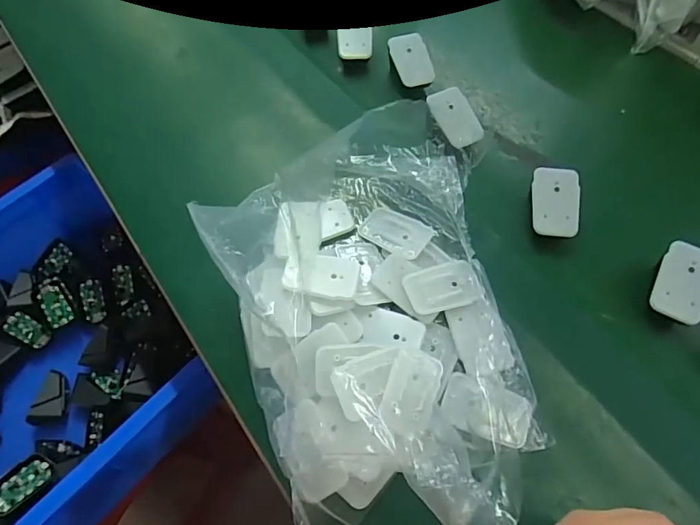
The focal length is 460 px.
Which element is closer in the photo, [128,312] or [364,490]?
[364,490]

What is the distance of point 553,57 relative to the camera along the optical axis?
0.71 m

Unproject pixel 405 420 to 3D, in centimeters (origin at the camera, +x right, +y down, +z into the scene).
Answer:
(4.3, 12.4, 36.5)

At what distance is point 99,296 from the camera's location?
0.68 m

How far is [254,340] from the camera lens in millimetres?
401

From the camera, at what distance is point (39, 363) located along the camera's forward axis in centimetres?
65.0

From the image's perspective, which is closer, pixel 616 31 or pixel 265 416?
pixel 265 416

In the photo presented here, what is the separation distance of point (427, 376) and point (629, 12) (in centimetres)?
56.1

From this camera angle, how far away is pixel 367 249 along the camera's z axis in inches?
17.68

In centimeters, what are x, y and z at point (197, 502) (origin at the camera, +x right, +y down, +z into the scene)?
(-28.0, 44.3, 85.2)

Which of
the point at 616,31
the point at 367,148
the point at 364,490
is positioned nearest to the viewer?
the point at 364,490

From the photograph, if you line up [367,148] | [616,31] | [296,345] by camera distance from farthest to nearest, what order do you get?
[616,31]
[367,148]
[296,345]

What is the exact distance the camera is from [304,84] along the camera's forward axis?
23.62 inches

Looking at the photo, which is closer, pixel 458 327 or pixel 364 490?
pixel 364 490

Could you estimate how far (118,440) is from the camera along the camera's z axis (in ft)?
1.59

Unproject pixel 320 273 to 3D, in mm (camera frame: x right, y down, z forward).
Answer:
(-27, 10, 420)

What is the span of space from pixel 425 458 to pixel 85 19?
0.70 m

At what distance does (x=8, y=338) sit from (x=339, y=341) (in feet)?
1.71

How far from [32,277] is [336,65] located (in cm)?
52.6

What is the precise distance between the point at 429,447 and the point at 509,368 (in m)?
0.09

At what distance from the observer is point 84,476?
0.47 m

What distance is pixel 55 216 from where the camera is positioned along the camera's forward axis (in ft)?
2.16

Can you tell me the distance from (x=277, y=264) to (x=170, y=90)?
37.1 centimetres
